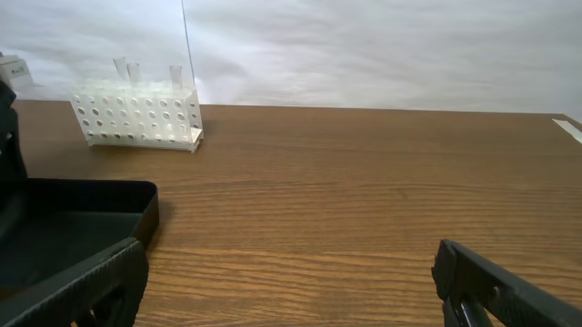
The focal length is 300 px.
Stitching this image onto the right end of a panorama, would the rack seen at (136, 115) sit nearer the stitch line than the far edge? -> yes
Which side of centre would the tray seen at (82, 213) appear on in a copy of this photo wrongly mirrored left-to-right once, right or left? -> right
